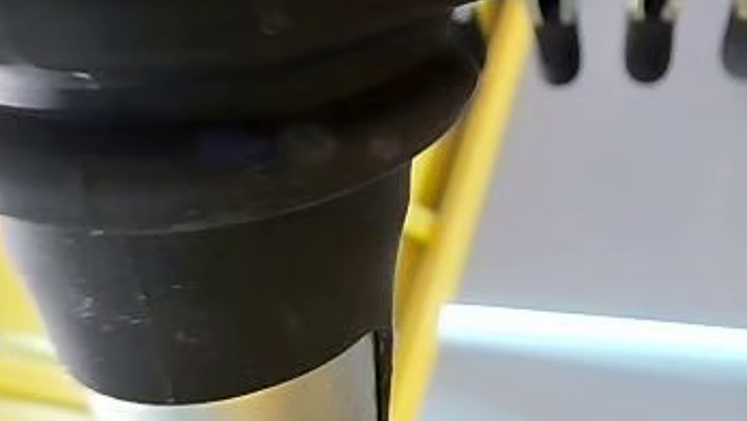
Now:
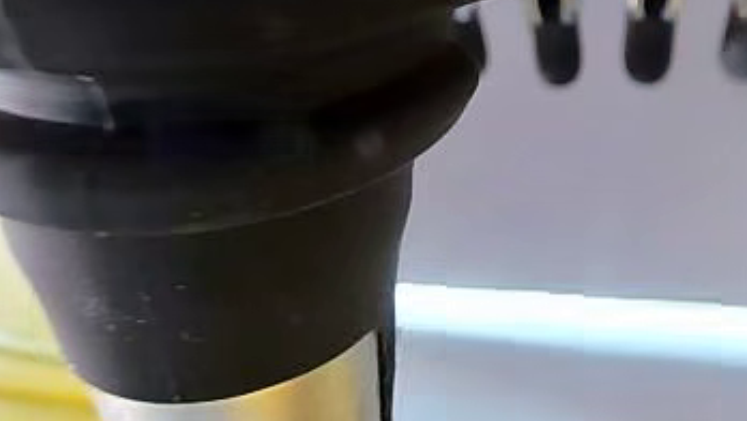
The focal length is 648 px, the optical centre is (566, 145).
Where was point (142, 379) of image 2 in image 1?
on the gripper
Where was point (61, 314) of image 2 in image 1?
on the gripper
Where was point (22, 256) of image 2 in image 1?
on the gripper
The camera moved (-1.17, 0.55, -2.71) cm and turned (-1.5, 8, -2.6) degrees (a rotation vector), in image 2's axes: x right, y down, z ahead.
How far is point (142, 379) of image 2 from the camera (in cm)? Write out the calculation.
Match in image 1: it moves with the camera, so can't triangulate
Depth by eye ≈ 6.9 cm
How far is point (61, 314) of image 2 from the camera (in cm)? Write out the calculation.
Match in image 1: it moves with the camera, so can't triangulate
Depth by eye ≈ 6.5 cm
